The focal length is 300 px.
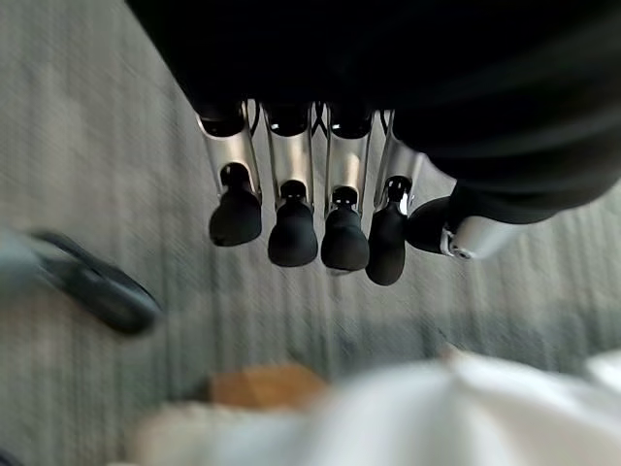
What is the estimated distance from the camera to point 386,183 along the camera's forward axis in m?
0.135

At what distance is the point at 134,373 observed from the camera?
524 mm

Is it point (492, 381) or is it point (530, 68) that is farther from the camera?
point (492, 381)

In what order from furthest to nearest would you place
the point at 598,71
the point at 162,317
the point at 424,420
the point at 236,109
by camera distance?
the point at 162,317
the point at 424,420
the point at 236,109
the point at 598,71

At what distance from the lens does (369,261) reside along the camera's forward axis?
0.133 metres

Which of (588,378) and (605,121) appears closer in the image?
(605,121)

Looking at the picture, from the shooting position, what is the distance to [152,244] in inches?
21.99

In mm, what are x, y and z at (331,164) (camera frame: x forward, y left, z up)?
(133, -6, 38)

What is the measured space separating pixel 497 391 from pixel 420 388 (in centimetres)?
4.3

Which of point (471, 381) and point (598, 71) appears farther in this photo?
point (471, 381)

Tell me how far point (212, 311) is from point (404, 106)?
56.8cm

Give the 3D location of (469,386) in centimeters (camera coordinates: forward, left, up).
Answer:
(17.9, -8.9, -8.0)

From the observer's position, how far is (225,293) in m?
0.581

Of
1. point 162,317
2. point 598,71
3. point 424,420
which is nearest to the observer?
point 598,71

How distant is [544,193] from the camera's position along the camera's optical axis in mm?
69

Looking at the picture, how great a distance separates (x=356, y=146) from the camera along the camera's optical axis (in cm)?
12.5

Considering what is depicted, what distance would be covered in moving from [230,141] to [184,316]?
524 mm

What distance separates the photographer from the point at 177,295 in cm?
55.9

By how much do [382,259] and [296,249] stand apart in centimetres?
3.9

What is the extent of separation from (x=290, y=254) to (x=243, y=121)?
0.170 feet

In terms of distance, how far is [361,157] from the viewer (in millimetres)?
130

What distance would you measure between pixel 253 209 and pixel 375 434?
13.4 centimetres

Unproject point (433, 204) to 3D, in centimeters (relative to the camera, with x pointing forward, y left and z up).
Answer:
(12.7, -4.8, 1.9)
